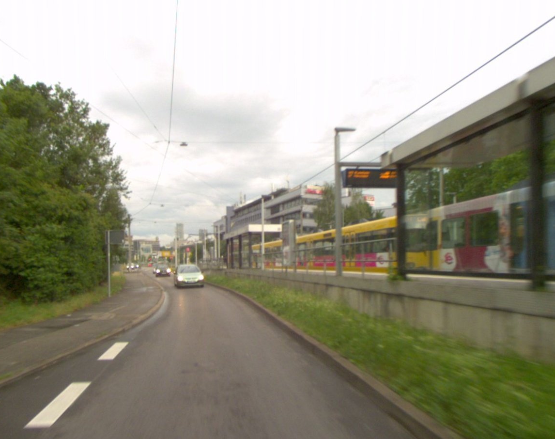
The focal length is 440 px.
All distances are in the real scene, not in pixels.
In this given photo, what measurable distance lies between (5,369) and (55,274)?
7269 mm

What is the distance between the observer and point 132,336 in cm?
983

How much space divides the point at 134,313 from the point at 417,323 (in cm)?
856

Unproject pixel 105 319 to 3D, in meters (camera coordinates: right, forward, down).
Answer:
(-4.86, 11.50, 2.78)

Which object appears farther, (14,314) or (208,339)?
(14,314)

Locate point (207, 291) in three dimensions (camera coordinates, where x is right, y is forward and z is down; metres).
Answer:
(-4.10, 23.88, 4.03)

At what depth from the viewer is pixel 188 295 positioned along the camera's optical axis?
2187cm

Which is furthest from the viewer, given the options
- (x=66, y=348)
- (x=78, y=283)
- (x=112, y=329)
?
(x=78, y=283)

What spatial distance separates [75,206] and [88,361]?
24.9ft

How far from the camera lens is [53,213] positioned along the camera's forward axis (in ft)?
44.0

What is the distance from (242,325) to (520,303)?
6734 mm

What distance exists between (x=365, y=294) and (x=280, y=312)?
2.14 metres

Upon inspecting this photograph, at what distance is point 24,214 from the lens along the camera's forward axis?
13.0 m

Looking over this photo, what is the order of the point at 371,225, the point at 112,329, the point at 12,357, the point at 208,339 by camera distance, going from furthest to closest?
the point at 371,225 > the point at 112,329 > the point at 208,339 > the point at 12,357

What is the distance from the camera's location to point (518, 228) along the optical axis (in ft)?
47.6

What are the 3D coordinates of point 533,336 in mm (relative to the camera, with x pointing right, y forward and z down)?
(3034, 5761, 1449)

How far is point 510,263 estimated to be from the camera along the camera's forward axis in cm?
1469

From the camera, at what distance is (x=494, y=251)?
15.4 metres

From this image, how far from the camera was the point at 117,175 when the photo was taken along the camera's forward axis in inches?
1095

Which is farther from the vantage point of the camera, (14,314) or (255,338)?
(14,314)

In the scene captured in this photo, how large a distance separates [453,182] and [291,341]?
45969 mm

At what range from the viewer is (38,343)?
802 cm
